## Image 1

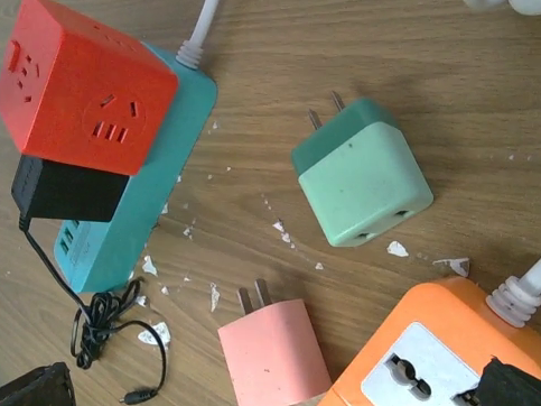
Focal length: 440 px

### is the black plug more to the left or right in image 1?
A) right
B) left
B

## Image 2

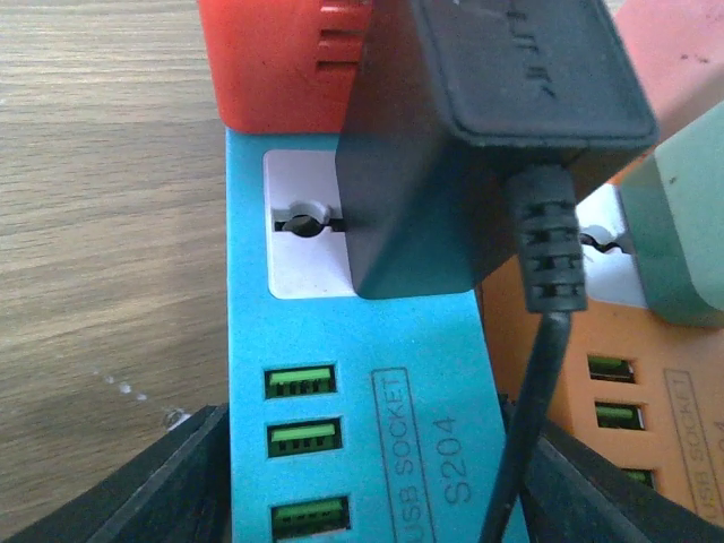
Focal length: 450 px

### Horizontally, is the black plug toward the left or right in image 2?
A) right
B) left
A

